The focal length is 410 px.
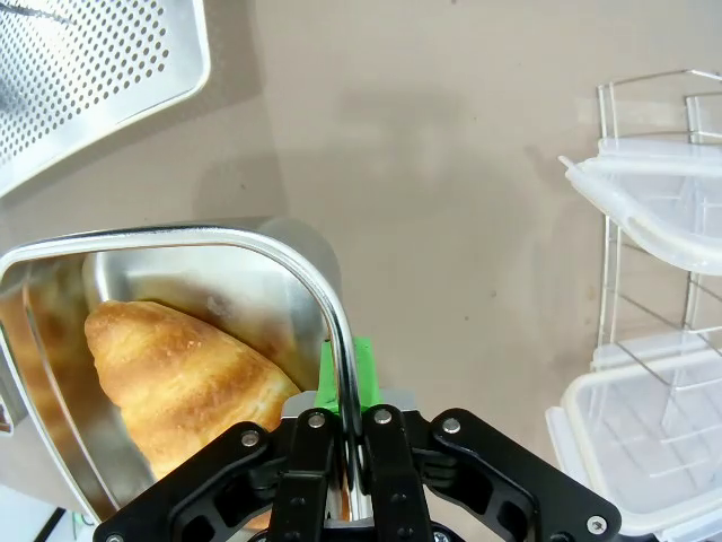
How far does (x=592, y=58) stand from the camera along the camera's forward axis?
9.07 inches

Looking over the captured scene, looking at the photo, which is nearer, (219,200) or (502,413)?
(219,200)

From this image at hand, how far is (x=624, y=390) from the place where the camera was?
0.969 ft

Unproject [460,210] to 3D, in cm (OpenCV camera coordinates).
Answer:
(6.8, -4.8, 27.3)

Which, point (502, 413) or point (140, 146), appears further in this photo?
point (502, 413)

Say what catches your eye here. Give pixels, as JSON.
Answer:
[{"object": "wire rack", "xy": [606, 294]}]

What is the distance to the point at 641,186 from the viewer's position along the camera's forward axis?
9.80 inches

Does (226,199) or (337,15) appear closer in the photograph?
(337,15)

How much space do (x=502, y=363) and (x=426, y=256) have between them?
0.104 m

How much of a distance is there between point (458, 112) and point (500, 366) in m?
0.191

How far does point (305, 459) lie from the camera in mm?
90

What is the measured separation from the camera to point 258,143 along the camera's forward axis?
0.893 ft

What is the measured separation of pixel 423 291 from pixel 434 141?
0.106 metres

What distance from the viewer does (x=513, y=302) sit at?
28.8 cm

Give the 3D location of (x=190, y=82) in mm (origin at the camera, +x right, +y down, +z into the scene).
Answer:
(-128, -147, 261)

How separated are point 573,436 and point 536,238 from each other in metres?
0.140

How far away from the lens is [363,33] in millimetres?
244

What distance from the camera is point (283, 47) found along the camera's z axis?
0.251 meters
